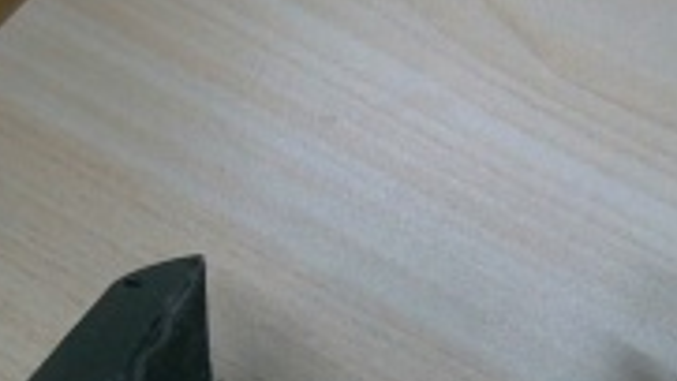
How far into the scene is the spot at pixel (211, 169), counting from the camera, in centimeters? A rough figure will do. 12
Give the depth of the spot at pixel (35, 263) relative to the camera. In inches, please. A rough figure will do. 5
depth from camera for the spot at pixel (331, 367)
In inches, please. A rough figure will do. 4
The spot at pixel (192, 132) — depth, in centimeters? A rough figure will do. 13
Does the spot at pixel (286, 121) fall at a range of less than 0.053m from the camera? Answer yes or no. No
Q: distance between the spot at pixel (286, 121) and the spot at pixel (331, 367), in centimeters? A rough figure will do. 4
